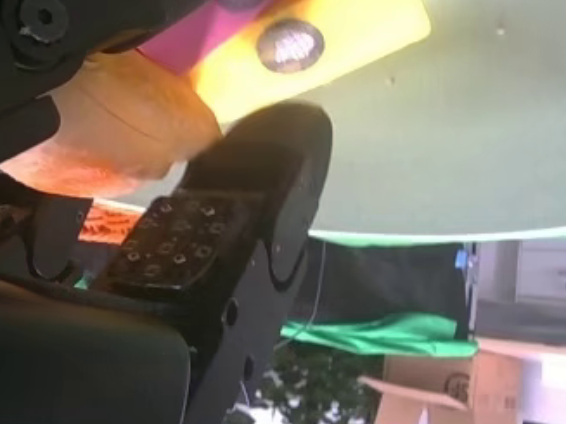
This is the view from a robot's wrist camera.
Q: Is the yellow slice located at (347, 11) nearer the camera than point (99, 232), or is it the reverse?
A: the yellow slice located at (347, 11)
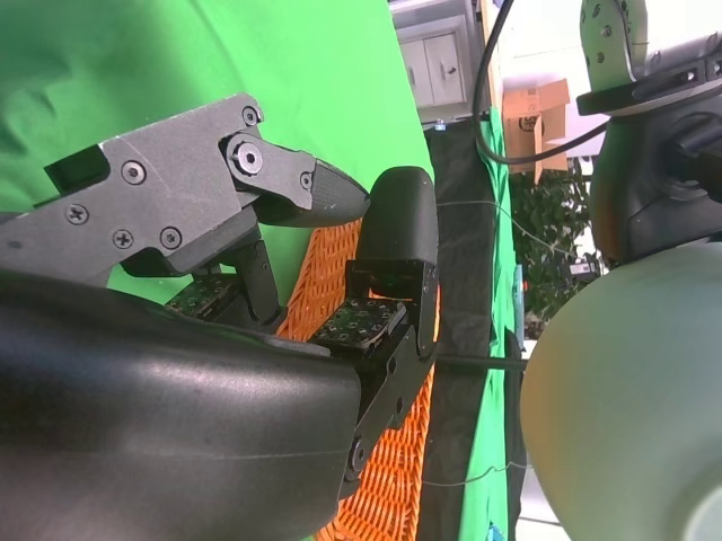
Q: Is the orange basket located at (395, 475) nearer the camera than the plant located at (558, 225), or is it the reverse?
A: the orange basket
